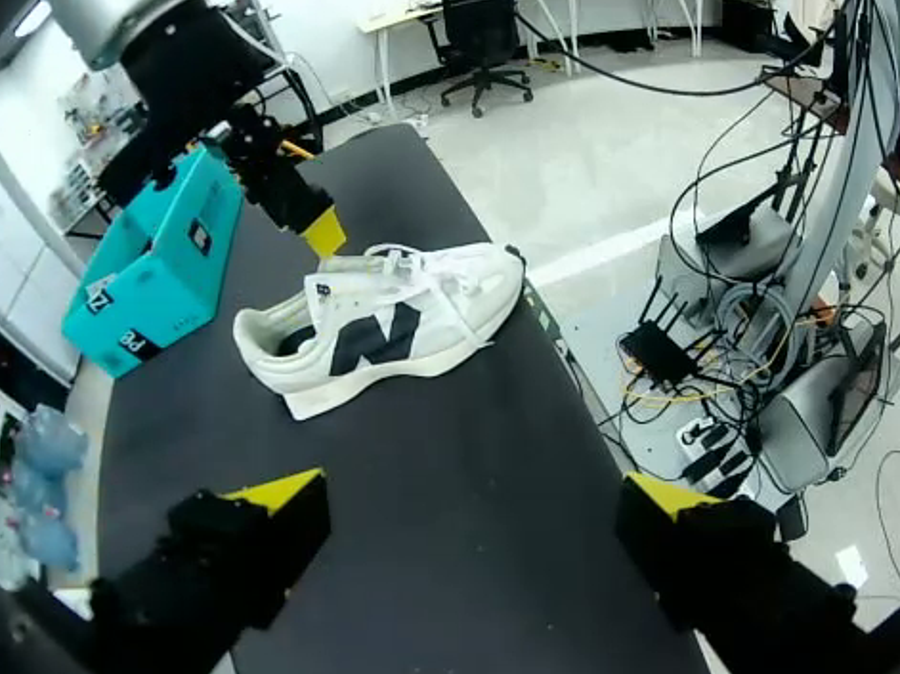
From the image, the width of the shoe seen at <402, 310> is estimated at 11.9 cm.
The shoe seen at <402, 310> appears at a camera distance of 35.7 cm.
